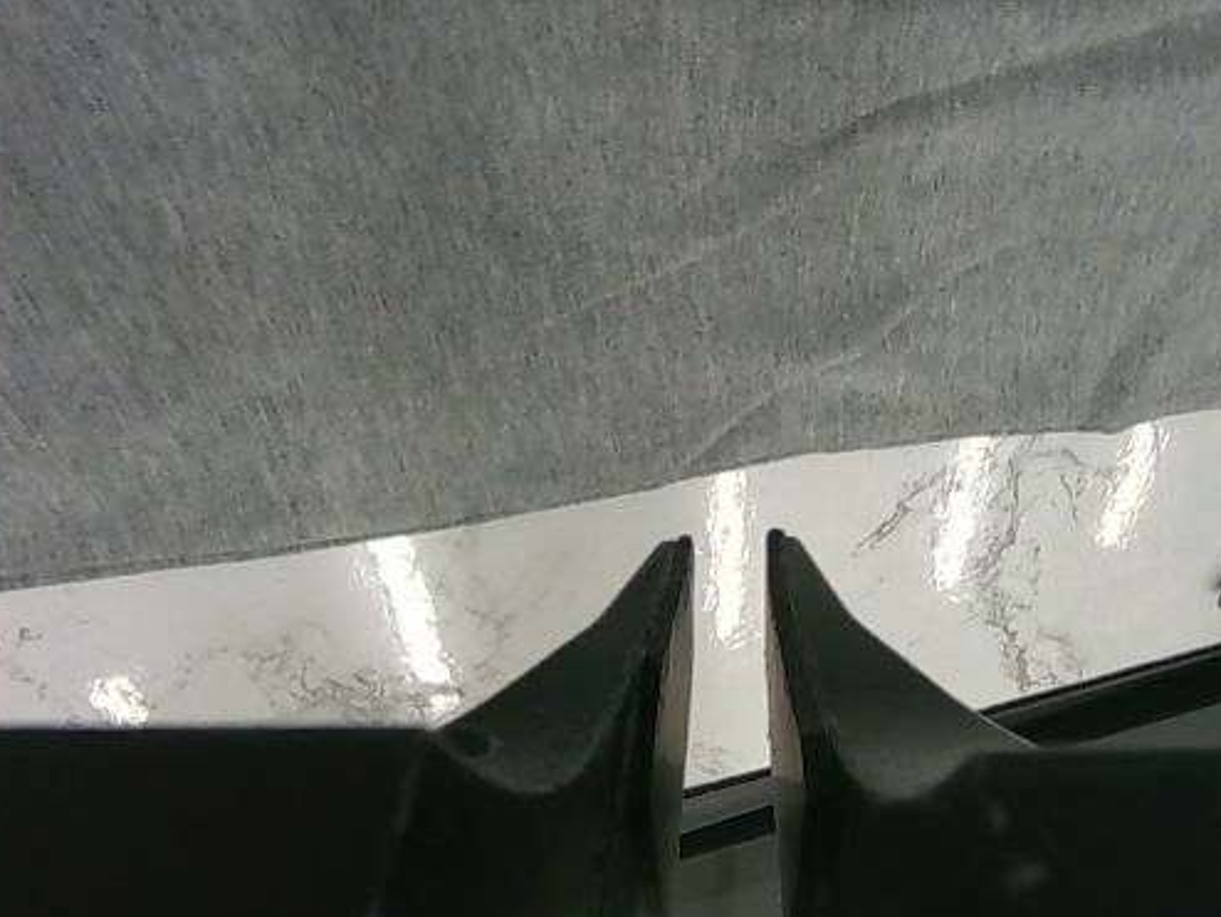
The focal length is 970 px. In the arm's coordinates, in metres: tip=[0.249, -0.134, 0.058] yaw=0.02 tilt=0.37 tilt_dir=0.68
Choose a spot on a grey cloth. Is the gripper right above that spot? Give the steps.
Grey cloth: at (406, 184)
Spot straight below the gripper: (652, 382)
Gap right in the picture ≈ -0.036 m
Gap up in the picture ≈ 0.046 m
Picture right, in the arm's axes = (cos(yaw), sin(yaw)) = (cos(0.02), sin(0.02)) = (1.000, 0.020)
Picture up, in the arm's axes = (-sin(yaw), cos(yaw)) = (-0.020, 1.000)
Move = gap right × picture right + gap up × picture up = -0.036 × (1.000, 0.020) + 0.046 × (-0.020, 1.000) = (-0.037, 0.045) m
Goal = tip + move = (0.249, -0.134) + (-0.037, 0.045) = (0.212, -0.089) m
Length of the move = √((-0.037)² + 0.045²) = 0.058 m
Lined up (within 0.02 m)? 0.058 ≥ 0.02, so no
